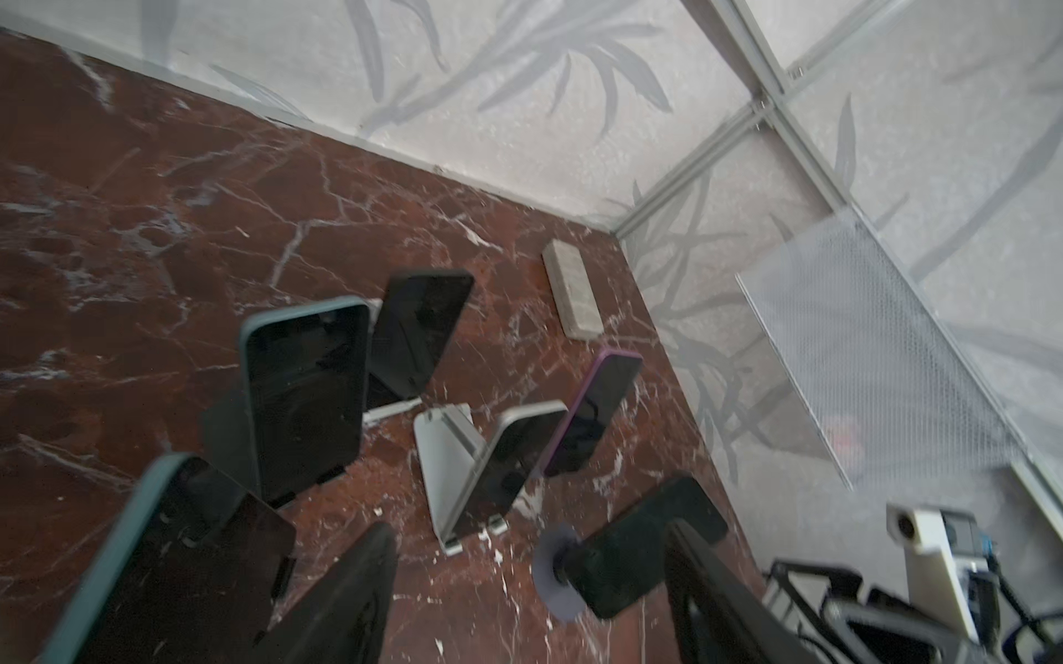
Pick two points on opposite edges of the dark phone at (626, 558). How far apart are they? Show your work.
True size ≈ 14.4 cm
Edges: (579, 593), (709, 499)
Size in pixels = √((709 − 579)² + (593 − 499)²) = 160 px
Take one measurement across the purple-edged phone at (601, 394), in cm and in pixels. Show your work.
True size ≈ 14.6 cm
Edges: (557, 474), (625, 351)
Size in pixels = √((625 − 557)² + (474 − 351)²) = 141 px
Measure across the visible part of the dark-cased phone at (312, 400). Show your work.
True size ≈ 7.0 cm
Edges: (249, 409), (364, 394)
Size in pixels = √((364 − 249)² + (409 − 394)²) = 116 px
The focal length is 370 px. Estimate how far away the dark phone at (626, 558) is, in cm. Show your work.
Distance from the camera = focal length × true size ÷ size in pixels = 370 × 14.4 ÷ 160 = 33.3 cm
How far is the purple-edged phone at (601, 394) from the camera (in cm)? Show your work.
Distance from the camera = focal length × true size ÷ size in pixels = 370 × 14.6 ÷ 141 = 38.3 cm
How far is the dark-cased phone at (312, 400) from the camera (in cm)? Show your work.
Distance from the camera = focal length × true size ÷ size in pixels = 370 × 7.0 ÷ 116 = 22.3 cm
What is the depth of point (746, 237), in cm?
73.3
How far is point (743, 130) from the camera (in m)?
0.715
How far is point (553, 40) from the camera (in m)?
0.495
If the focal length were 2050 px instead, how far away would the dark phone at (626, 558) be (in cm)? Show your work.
Distance from the camera = focal length × true size ÷ size in pixels = 2050 × 14.4 ÷ 160 = 184.5 cm
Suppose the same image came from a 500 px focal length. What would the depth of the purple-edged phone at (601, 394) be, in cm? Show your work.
Distance from the camera = focal length × true size ÷ size in pixels = 500 × 14.6 ÷ 141 = 51.8 cm
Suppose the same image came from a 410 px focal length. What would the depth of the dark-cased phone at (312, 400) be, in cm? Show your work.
Distance from the camera = focal length × true size ÷ size in pixels = 410 × 7.0 ÷ 116 = 24.7 cm
